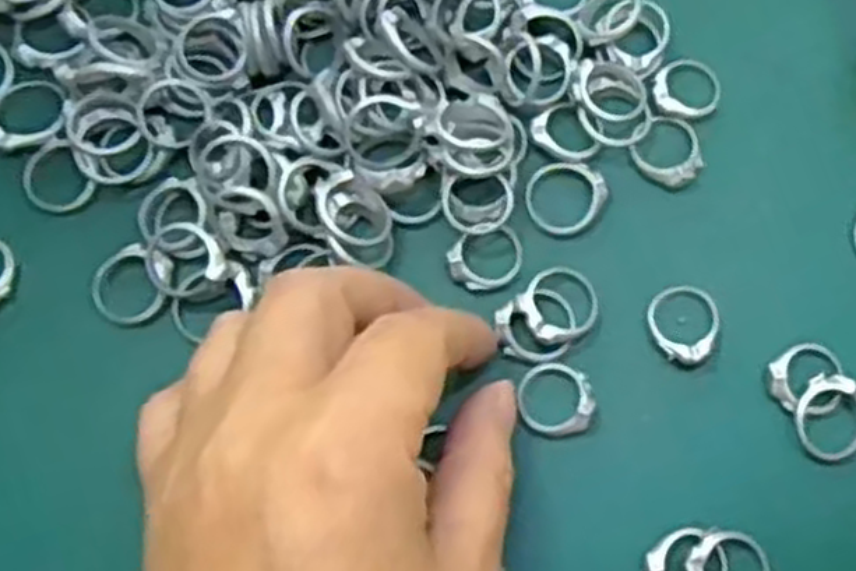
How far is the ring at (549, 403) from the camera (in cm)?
28.5
